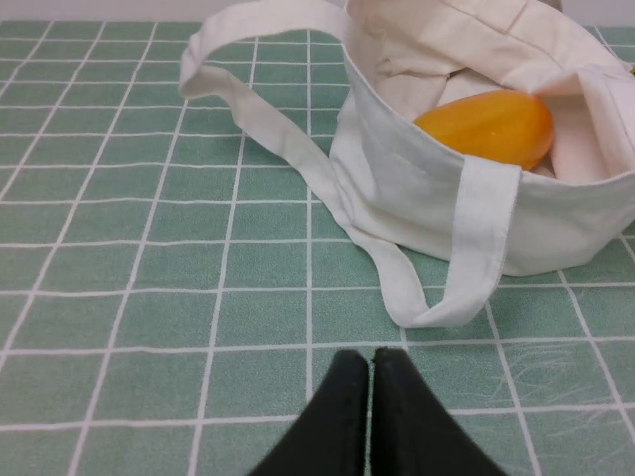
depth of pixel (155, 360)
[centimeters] approximately 27.7cm
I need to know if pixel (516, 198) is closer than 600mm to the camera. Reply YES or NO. YES
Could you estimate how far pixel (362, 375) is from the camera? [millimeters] approximately 101mm
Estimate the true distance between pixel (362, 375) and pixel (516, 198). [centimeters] approximately 17.4cm
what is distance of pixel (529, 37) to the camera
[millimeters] approximately 391mm
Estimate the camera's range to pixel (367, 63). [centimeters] approximately 36.6cm
